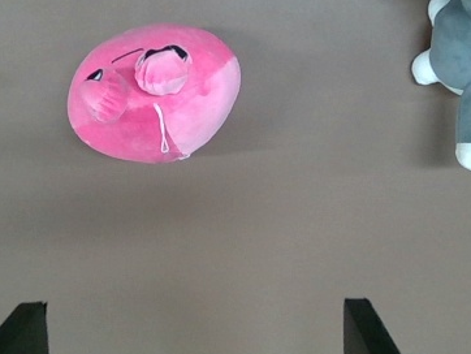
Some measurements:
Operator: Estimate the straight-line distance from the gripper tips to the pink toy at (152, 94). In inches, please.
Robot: 12.8
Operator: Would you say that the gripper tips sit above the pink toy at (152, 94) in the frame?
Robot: no
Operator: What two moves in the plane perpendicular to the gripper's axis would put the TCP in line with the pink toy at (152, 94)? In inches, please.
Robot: 2.3 to the left / 2.1 up
